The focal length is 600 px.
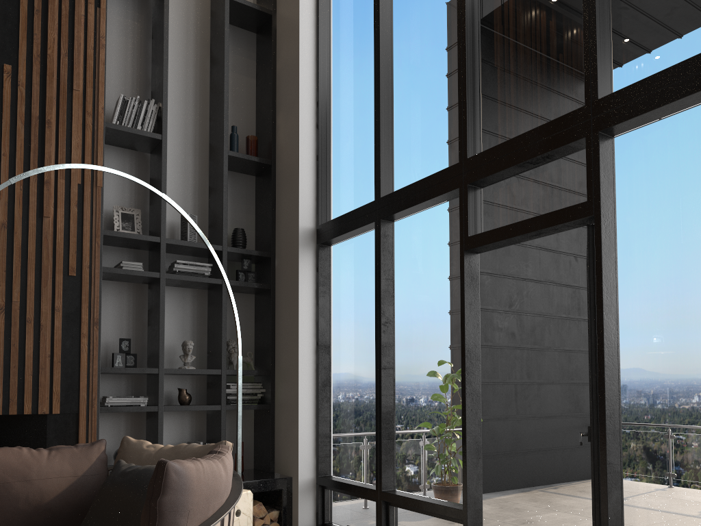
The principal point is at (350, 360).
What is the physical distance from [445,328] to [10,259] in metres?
2.90

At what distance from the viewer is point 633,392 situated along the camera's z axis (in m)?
2.74

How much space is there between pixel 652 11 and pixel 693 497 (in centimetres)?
216

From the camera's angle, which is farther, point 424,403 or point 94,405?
point 94,405

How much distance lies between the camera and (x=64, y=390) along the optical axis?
4113mm

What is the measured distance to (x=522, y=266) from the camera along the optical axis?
726 centimetres

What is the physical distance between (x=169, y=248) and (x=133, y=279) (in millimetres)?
394

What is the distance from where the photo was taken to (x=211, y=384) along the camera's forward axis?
16.7ft

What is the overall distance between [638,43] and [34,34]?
3804 millimetres

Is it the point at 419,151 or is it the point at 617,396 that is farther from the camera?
the point at 419,151

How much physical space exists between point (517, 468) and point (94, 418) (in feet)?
15.7

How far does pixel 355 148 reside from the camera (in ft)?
15.4

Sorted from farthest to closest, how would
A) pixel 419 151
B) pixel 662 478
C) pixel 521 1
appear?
pixel 419 151
pixel 521 1
pixel 662 478

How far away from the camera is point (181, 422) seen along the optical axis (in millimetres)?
5040

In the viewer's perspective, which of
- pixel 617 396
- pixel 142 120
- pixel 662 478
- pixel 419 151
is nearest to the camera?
pixel 662 478

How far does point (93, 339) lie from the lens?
13.9 ft

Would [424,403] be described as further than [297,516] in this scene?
No

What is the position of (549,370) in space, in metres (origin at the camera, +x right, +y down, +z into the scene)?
(2.47, 0.13, 7.45)

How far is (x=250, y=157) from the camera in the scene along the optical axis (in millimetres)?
5133

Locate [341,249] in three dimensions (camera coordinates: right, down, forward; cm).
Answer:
(-7, -90, 484)

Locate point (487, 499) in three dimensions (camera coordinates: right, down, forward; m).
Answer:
(1.46, 1.48, 6.37)

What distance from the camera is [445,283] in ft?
12.5

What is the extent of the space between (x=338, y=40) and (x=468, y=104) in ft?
6.50
